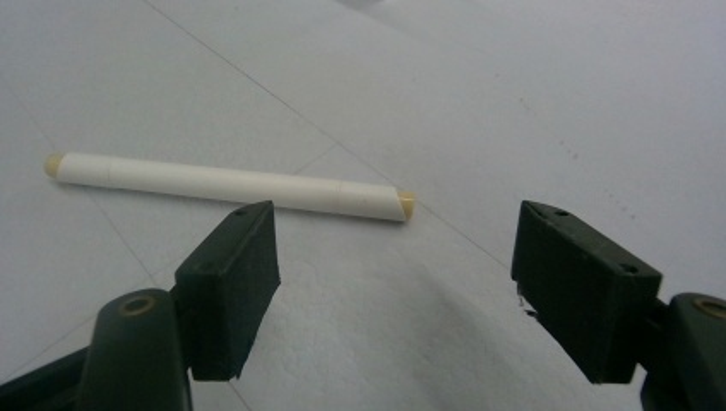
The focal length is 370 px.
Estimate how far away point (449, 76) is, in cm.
20.3
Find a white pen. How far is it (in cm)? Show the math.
Position in the image: (226, 185)
Opposite edges: (45, 164), (412, 206)
Apparent span = √((412 - 45)² + (206 - 164)²) = 369 px
Actual span ≈ 14.7 cm
Distance = focal length × actual span / apparent span = 370 × 14.7 / 369 = 14.7 cm
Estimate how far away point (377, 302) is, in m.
0.130
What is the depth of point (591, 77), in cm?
20.7
